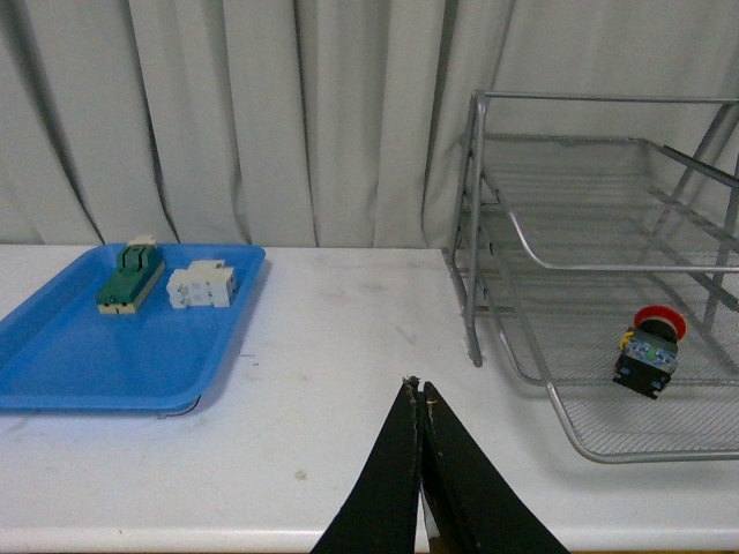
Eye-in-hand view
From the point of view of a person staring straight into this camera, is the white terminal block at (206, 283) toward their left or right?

Right

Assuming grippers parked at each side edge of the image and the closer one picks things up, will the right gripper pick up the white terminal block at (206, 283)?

No

